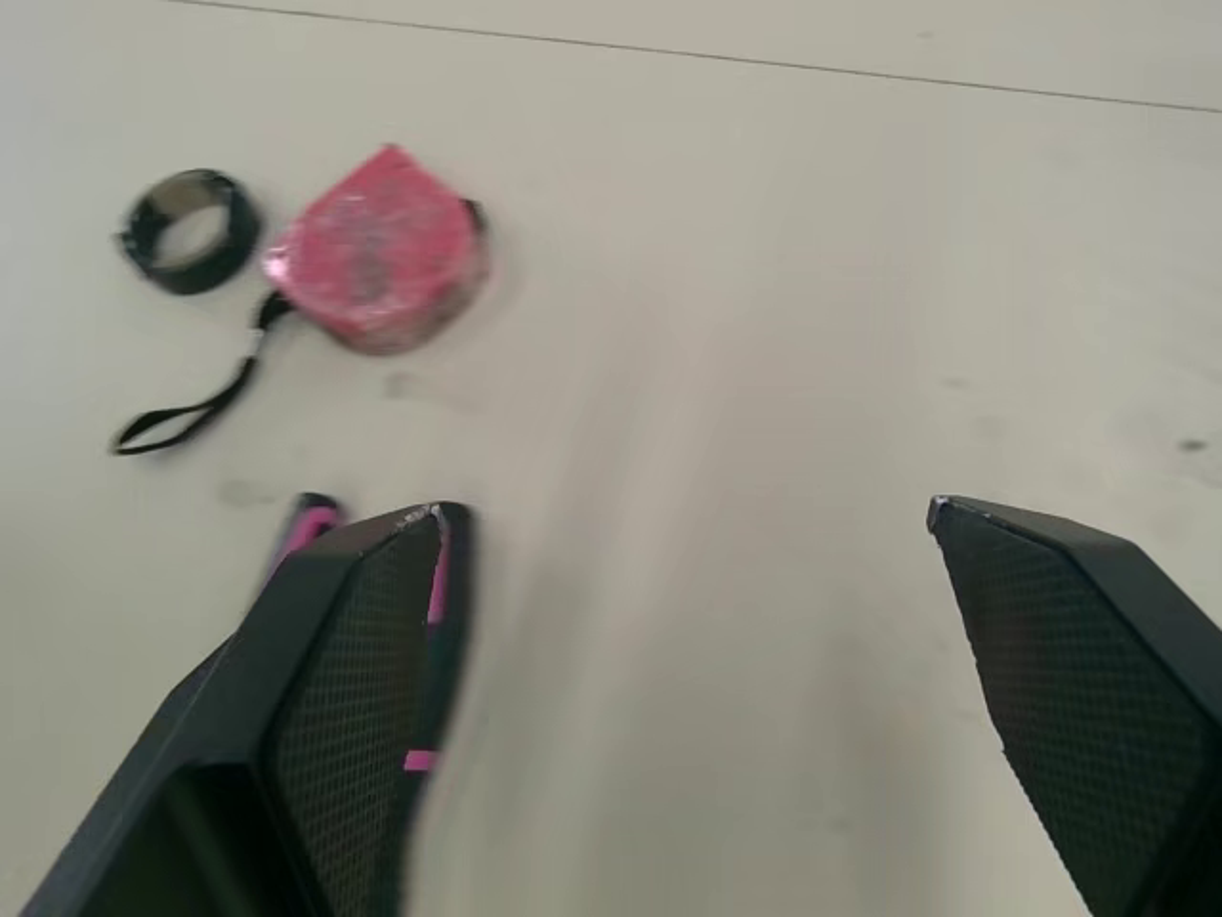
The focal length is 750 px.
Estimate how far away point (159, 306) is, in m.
0.246
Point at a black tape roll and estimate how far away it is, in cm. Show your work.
Position in the image: (188, 191)
Edge pixels: (147, 277), (237, 186)
Span in the image = sqrt((237 - 147)^2 + (277 - 186)^2) = 128 px
Real span ≈ 4.2 cm
Depth = focal length * real span / span in the image = 750 * 4.2 / 128 = 24.6 cm
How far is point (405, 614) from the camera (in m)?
0.087
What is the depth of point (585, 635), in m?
0.179
